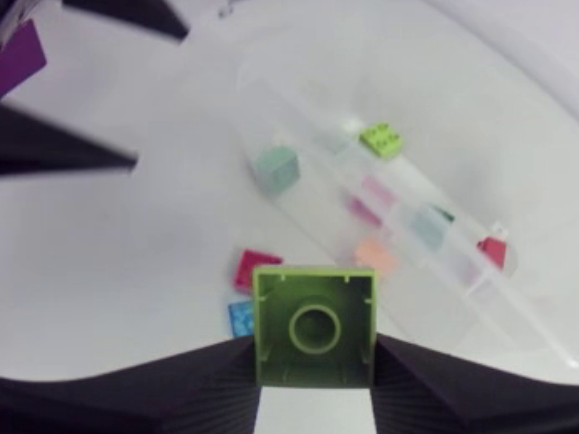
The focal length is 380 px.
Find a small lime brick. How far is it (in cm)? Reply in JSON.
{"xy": [382, 136], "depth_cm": 35.4}
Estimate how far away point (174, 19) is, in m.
0.153
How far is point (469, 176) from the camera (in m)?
0.324
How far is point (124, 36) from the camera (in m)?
0.449
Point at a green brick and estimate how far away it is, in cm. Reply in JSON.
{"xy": [317, 324], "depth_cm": 10.2}
